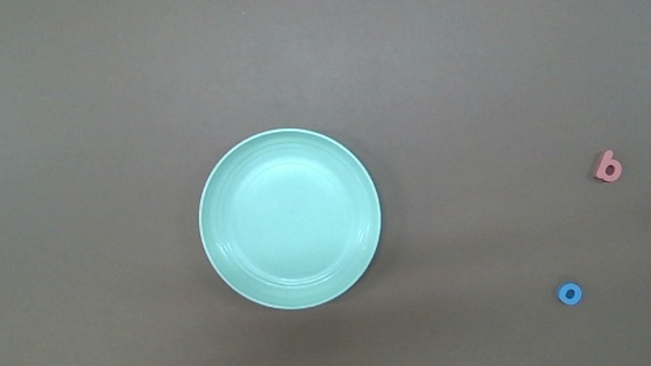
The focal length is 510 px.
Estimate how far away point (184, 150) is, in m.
0.572
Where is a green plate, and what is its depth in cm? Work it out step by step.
Pixel: (291, 205)
Opposite edges: (226, 155), (354, 283)
Apparent span = sqrt((354 - 226)^2 + (283 - 155)^2) = 181 px
Actual span ≈ 19.7 cm
Depth = focal length * actual span / apparent span = 510 * 19.7 / 181 = 55.5 cm
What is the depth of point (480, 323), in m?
0.581
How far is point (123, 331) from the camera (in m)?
0.593
